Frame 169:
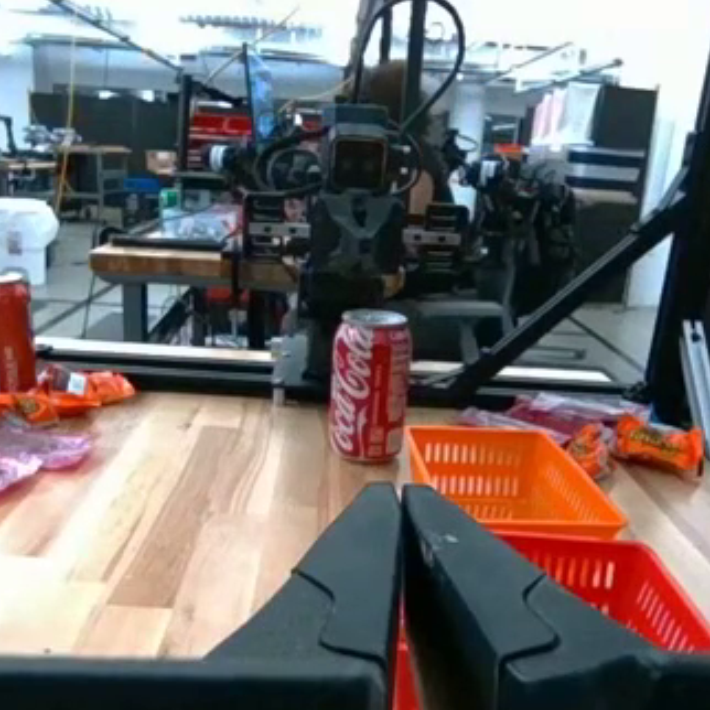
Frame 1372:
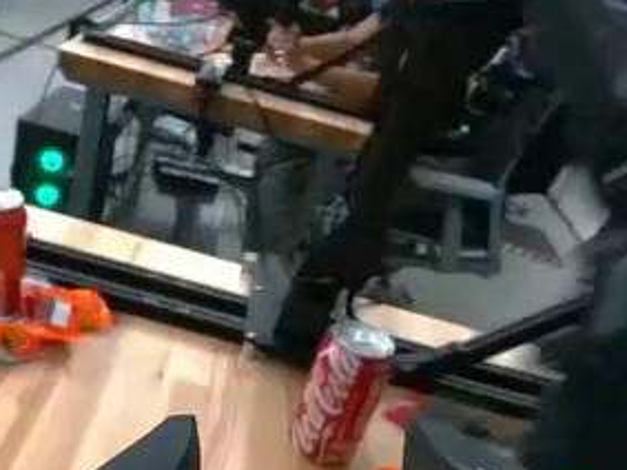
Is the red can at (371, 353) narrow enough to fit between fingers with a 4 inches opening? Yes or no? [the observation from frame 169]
Yes.
